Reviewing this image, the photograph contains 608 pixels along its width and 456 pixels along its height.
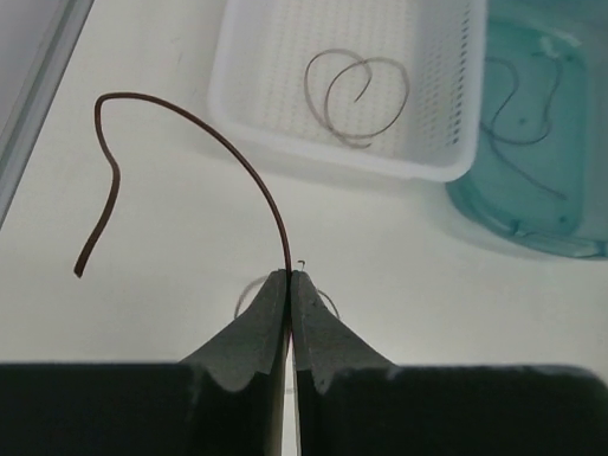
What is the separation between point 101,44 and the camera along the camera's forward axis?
0.528 m

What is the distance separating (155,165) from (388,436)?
1.683 ft

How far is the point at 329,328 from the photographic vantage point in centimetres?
9.5

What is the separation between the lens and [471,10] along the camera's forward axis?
507 millimetres

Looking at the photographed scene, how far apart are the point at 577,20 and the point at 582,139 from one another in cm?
15.9

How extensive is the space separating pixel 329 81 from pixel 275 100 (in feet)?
0.239

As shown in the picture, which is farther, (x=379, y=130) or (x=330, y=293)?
(x=379, y=130)

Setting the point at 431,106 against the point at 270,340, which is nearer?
the point at 270,340

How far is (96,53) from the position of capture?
52.5cm

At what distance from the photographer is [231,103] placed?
0.462 meters

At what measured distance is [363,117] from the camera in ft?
1.828

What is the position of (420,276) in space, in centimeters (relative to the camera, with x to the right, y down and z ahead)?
(12.8, 5.5, 53.0)

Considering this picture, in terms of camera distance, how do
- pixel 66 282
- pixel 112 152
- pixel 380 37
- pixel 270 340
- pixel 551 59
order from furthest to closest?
pixel 551 59
pixel 380 37
pixel 112 152
pixel 66 282
pixel 270 340

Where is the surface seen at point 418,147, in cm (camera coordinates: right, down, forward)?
(12.7, -9.2, 53.7)

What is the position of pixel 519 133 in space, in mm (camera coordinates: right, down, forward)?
(270, -120, 595)

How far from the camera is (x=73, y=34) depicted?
0.533 meters

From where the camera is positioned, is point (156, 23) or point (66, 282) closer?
point (66, 282)

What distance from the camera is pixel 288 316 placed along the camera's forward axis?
0.352ft

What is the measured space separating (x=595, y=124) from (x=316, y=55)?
0.376 metres

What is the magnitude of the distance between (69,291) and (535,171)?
21.99 inches

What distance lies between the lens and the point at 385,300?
0.516 metres

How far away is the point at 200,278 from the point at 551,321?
40.7cm

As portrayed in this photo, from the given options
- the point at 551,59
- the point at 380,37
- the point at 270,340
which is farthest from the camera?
the point at 551,59
